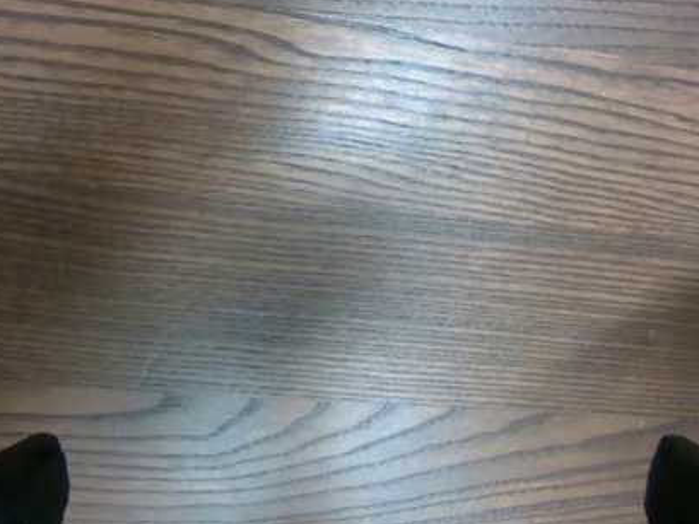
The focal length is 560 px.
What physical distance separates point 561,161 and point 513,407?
12.0 centimetres

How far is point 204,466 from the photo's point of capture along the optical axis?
0.866 feet

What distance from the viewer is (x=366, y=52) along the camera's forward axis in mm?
219

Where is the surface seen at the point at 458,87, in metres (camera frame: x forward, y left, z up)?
(0.226, -0.044, 0.071)

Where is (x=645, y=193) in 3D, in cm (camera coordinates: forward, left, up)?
(24.7, -13.2, 3.0)

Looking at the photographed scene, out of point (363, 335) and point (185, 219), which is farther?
point (363, 335)

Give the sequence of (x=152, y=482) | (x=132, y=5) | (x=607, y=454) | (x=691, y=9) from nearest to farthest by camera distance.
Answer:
(x=132, y=5) < (x=691, y=9) < (x=152, y=482) < (x=607, y=454)

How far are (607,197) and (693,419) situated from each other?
13.3 centimetres

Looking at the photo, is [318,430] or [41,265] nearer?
[41,265]

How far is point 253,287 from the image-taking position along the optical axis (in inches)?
9.50

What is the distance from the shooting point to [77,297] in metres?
0.235

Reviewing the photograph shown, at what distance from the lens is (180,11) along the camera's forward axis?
8.20 inches

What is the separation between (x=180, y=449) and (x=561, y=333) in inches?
7.43

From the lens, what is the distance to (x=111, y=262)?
23.2 cm

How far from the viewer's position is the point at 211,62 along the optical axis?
0.703 feet

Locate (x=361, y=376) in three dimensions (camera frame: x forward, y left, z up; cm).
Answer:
(25.8, -0.6, -5.3)

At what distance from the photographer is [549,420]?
0.275 metres

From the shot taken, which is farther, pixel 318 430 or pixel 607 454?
pixel 607 454

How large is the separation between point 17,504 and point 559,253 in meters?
0.226

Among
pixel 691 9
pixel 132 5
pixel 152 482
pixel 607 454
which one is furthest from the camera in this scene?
pixel 607 454

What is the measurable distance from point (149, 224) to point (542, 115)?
0.170 m

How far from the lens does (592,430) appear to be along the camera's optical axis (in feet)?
0.917
